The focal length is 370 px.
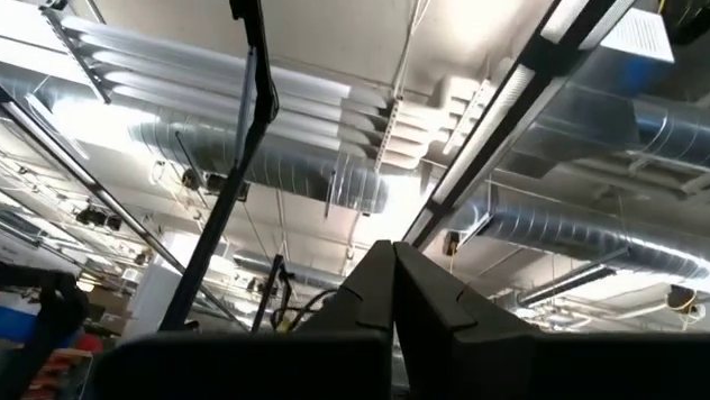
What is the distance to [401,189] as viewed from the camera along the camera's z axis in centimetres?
302.7

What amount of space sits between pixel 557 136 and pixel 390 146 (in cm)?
103.0

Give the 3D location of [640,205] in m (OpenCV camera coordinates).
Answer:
(2.436, 0.043, 3.101)

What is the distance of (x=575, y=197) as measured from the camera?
128.54 inches

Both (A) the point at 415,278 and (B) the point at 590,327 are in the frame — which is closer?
(A) the point at 415,278

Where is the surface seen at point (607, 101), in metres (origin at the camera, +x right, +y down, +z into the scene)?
(1.271, -0.496, 1.837)

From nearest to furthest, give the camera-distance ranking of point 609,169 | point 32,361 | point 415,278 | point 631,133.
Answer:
point 415,278
point 32,361
point 631,133
point 609,169

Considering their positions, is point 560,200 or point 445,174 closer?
point 445,174

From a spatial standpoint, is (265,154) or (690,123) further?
(265,154)

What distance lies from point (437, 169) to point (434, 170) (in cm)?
3.9

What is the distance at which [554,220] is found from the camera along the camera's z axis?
307.8 centimetres

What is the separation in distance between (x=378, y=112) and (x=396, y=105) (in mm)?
166

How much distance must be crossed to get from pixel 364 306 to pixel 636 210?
394.7 centimetres

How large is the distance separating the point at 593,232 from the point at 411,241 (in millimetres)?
1589

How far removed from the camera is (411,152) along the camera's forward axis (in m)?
2.55

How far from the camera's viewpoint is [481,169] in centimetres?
188.7

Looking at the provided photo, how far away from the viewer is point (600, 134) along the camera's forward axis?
1.86 m

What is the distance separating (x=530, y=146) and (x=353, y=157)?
1.36 meters

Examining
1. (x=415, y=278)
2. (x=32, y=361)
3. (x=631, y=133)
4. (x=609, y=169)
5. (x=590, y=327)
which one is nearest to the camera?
(x=415, y=278)

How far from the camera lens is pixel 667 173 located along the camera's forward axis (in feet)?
8.86

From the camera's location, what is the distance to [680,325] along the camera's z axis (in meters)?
4.40

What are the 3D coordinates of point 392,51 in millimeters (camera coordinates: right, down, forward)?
(226, -899, 2212)

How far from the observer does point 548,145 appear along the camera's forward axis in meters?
2.03
